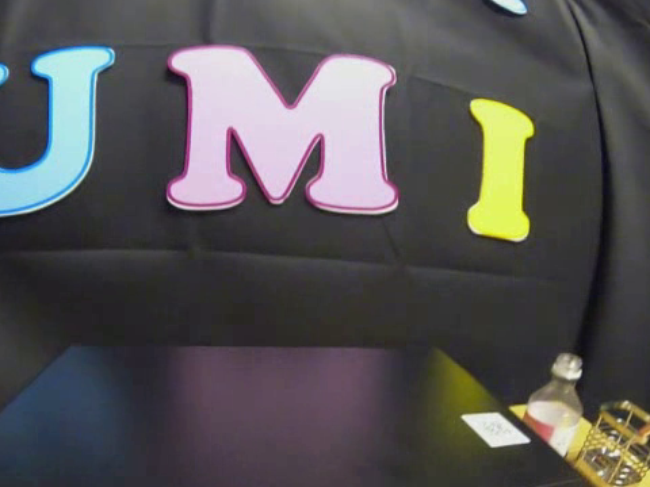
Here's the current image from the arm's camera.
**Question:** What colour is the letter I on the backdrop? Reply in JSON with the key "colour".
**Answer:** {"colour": "yellow"}

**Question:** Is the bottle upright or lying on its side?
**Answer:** Upright

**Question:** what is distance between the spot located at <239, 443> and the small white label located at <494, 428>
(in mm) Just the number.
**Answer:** 150

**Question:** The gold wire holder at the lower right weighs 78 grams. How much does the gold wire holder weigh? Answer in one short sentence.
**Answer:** The gold wire holder weighs 78 grams.

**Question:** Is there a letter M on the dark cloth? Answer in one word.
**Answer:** Yes

